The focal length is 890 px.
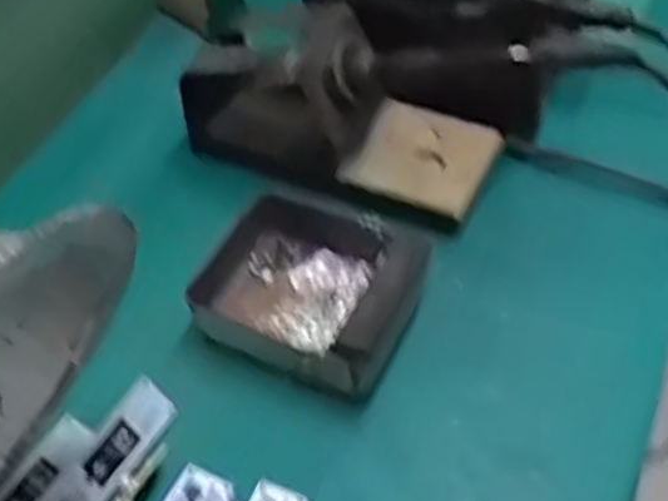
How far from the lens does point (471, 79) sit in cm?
46.5

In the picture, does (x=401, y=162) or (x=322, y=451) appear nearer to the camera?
(x=322, y=451)

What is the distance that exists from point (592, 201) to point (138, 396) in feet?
0.870

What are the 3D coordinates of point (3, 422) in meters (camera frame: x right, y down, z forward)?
(-0.125, 0.065, 0.339)

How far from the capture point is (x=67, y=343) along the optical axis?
13.43 inches

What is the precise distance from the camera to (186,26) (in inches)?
21.96

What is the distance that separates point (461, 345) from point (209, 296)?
120mm

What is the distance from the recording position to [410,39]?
504 millimetres

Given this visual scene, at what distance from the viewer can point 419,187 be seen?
1.527 feet

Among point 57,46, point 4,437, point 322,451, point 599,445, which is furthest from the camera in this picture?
point 57,46

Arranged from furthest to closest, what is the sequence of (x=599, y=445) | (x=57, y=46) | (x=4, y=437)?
(x=57, y=46) > (x=599, y=445) > (x=4, y=437)

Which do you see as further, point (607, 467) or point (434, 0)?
point (434, 0)

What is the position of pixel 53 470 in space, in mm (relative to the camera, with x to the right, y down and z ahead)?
(-113, 88, 360)

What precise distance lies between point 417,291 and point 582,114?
17.2cm

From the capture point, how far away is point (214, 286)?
1.377ft

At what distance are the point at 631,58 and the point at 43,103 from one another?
41.4 centimetres

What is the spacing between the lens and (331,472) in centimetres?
37.0

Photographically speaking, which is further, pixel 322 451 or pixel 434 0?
pixel 434 0

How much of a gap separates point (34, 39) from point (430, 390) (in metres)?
0.384

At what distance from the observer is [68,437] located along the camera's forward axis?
0.370 m

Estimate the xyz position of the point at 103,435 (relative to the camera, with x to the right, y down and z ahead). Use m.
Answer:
(-0.094, 0.076, 0.366)

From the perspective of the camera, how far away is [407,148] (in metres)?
0.484

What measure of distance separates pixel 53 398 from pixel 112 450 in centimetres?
3.6
